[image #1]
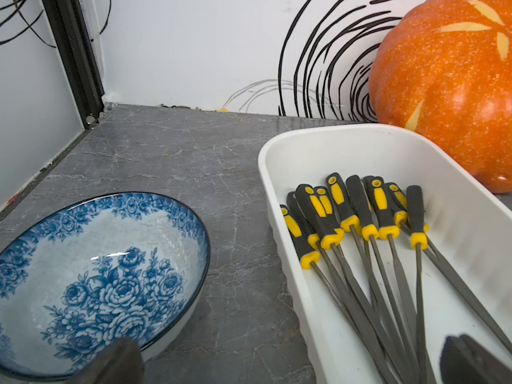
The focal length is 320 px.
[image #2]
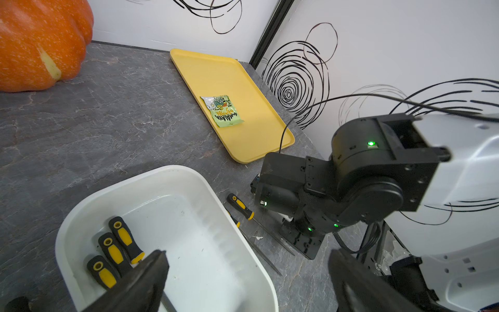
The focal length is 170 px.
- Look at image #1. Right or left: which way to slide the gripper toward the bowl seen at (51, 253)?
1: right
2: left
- 2
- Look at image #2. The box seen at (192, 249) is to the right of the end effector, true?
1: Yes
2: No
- 2
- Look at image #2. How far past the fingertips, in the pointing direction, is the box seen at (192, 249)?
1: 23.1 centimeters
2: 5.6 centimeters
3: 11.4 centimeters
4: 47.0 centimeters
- 3
